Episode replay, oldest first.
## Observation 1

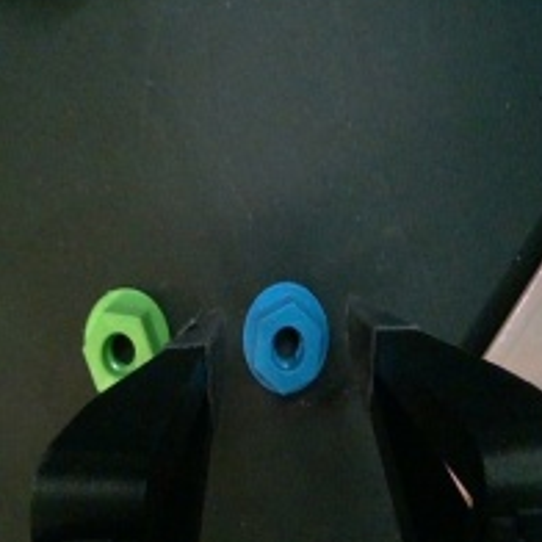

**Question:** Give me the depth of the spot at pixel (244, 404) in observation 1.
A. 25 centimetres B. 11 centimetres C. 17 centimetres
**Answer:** C

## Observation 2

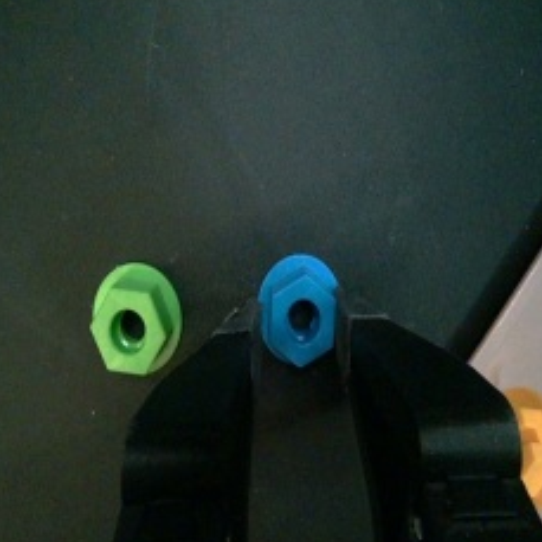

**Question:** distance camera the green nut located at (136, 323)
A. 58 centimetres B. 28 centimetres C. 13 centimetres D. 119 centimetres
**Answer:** C

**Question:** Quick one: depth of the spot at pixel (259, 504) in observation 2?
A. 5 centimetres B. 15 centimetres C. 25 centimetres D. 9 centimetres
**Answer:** B

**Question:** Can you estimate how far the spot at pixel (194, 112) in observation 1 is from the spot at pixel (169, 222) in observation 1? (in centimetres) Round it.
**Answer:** 3 centimetres

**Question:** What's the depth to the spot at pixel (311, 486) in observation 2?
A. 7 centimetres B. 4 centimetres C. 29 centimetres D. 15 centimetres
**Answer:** D

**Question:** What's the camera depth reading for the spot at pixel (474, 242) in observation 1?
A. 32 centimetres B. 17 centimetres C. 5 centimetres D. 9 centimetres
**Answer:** B

